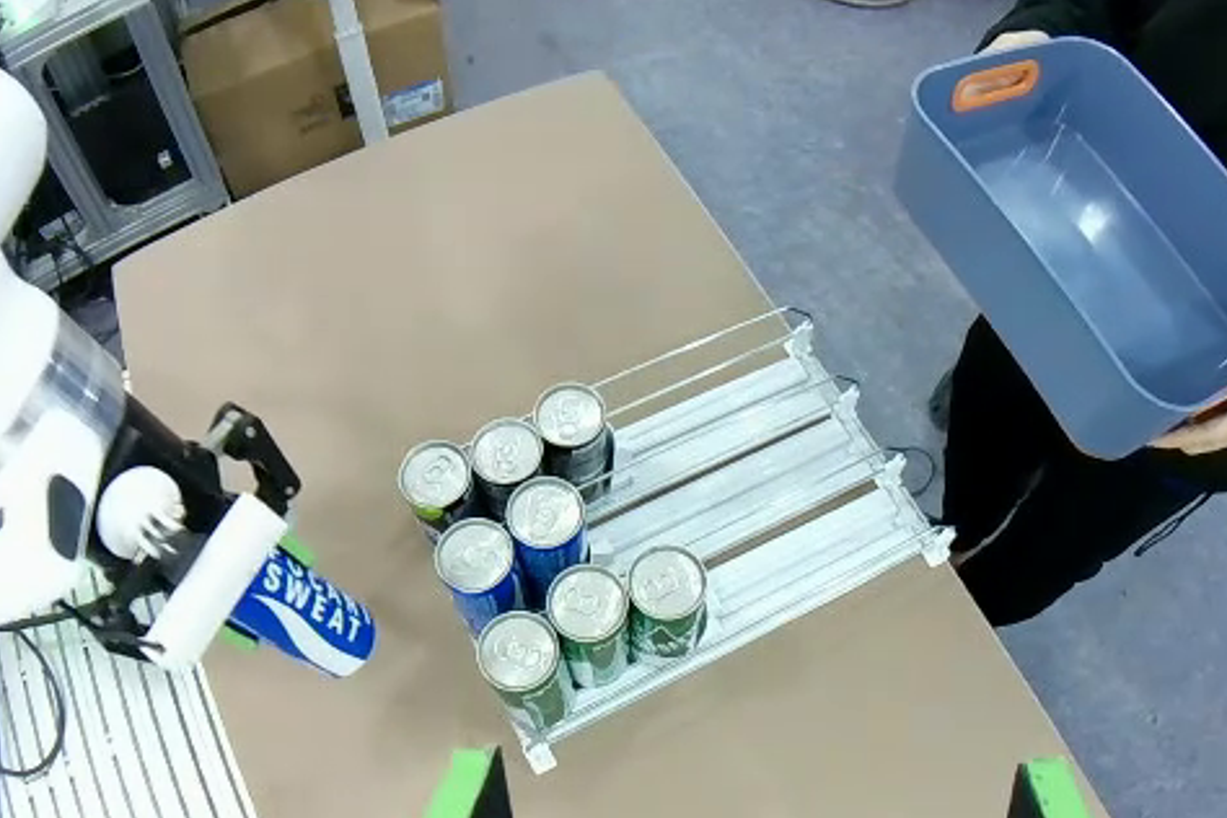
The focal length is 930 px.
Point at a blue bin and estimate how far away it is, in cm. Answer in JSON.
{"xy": [1101, 236], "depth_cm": 64.8}
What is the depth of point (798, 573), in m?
0.750
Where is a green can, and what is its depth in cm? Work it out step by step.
Pixel: (666, 578)
Opposite edges: (630, 604), (705, 604)
Size in the image = 705 − 630 = 75 px
True size ≈ 4.8 cm
Distance = focal length × true size ÷ size in the image = 930 × 4.8 ÷ 75 = 59.5 cm
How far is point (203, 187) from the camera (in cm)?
173.6
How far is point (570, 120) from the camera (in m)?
0.939
